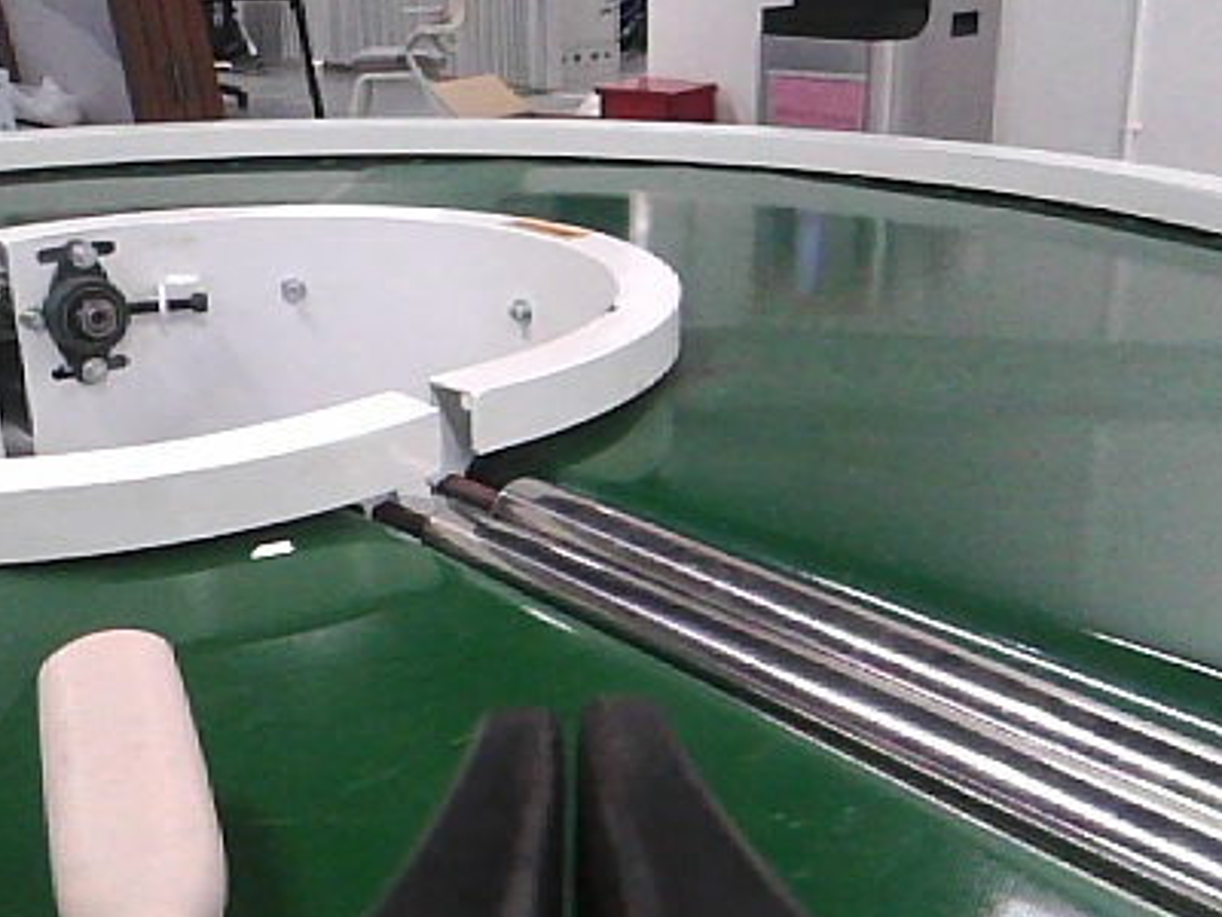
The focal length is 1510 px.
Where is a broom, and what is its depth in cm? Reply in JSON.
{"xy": [132, 869], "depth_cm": 35.3}
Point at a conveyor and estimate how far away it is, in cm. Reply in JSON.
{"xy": [1046, 395], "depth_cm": 82.7}
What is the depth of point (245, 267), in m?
1.161
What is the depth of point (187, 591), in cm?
60.2
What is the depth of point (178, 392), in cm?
116.6
